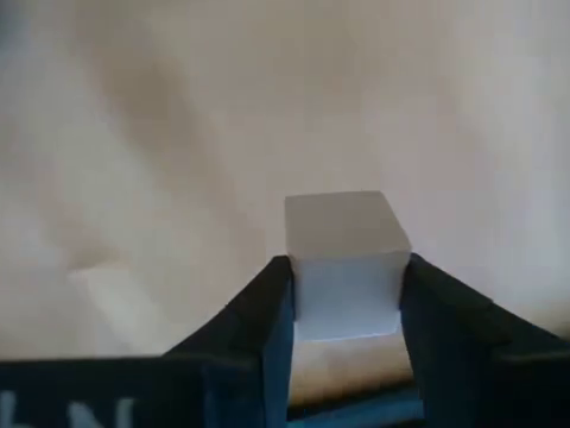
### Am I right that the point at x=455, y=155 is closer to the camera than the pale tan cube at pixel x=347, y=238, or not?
no

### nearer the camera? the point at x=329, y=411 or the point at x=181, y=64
the point at x=181, y=64

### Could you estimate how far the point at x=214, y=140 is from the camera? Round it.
0.23 meters

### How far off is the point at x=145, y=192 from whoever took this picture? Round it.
0.24 meters

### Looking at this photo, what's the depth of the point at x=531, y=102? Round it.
0.21 meters

